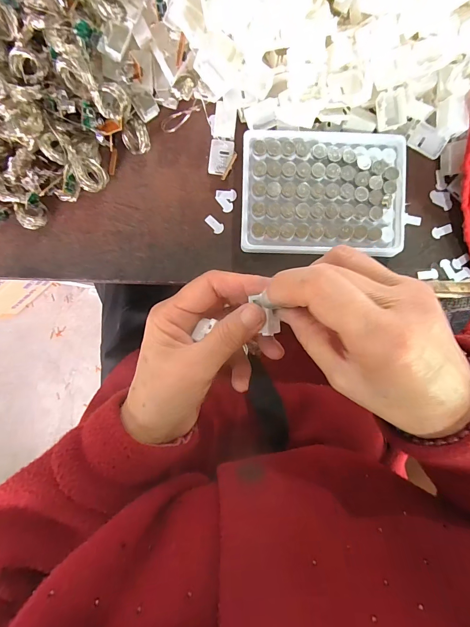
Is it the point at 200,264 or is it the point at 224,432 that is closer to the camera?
the point at 200,264

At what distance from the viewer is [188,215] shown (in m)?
0.273

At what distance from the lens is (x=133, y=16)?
231mm

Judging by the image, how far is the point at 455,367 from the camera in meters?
0.159

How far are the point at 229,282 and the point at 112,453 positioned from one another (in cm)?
12.8

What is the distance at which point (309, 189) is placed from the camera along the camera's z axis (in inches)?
10.24

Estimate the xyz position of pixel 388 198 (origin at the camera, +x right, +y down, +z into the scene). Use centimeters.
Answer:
(12.3, -9.2, 25.5)

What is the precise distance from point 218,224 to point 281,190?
58mm

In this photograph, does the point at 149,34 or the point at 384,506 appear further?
the point at 149,34

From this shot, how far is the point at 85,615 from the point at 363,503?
0.563 ft

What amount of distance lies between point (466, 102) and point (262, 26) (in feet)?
0.526

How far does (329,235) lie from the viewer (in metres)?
0.254

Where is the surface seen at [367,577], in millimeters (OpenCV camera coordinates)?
(79, 157, 190)

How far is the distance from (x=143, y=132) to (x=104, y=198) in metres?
0.062

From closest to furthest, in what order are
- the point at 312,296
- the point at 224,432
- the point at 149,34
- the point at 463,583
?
the point at 312,296 < the point at 463,583 < the point at 149,34 < the point at 224,432

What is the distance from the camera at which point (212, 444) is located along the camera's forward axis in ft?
1.042

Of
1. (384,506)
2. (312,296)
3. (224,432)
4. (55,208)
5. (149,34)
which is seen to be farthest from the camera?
(224,432)

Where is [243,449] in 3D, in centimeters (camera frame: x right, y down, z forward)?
(0.8, 13.3, 31.4)

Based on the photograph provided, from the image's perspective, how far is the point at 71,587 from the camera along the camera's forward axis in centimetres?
15.5

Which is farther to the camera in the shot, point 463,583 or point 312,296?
point 463,583

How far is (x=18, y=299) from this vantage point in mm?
922

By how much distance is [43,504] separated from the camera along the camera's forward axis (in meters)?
0.203

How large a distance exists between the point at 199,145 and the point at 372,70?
0.466 ft
